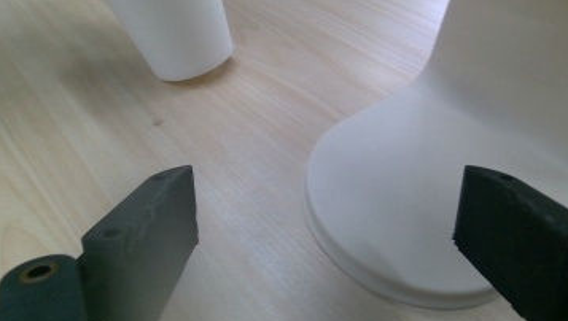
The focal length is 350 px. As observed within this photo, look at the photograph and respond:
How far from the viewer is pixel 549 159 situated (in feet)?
0.504

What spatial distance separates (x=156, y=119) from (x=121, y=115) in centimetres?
2.2

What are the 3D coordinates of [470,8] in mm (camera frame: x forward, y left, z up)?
(161, -89, 72)

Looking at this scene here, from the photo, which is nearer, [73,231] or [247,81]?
[73,231]

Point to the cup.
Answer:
(178, 21)

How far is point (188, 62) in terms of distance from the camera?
0.713 feet

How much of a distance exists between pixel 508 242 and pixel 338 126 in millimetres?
111

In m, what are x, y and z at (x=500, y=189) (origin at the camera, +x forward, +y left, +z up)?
(0.080, -0.051, -0.007)

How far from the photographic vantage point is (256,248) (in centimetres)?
14.5

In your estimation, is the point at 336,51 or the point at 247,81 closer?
the point at 247,81

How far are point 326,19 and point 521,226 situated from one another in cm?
23.8

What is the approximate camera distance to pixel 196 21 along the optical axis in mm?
208

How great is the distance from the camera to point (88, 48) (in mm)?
253

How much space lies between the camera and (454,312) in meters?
0.125

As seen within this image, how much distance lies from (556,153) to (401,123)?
0.229 ft

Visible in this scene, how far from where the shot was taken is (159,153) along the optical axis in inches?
7.21

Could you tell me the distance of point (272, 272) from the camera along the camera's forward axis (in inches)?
5.43

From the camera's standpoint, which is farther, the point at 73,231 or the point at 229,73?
the point at 229,73
